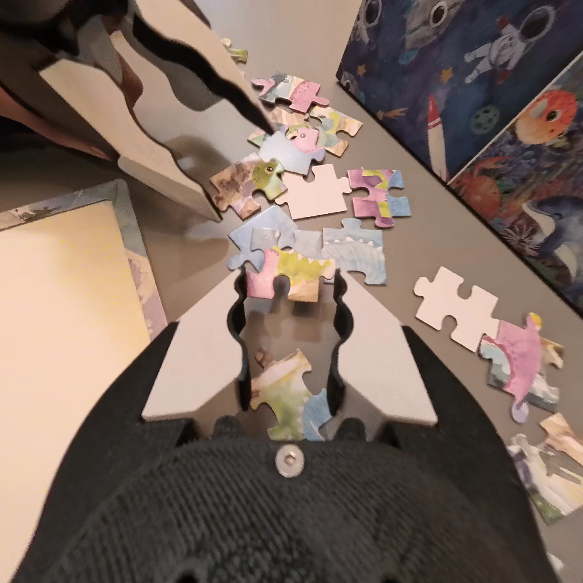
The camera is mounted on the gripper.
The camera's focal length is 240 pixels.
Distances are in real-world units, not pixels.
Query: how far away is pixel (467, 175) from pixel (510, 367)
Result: 14.5 centimetres
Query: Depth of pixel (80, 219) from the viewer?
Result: 18.5 centimetres
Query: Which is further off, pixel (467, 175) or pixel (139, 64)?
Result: pixel (139, 64)
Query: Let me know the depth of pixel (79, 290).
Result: 16.9 centimetres
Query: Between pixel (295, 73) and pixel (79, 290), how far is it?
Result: 27.1 centimetres
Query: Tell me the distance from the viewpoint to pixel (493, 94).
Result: 16.2 centimetres
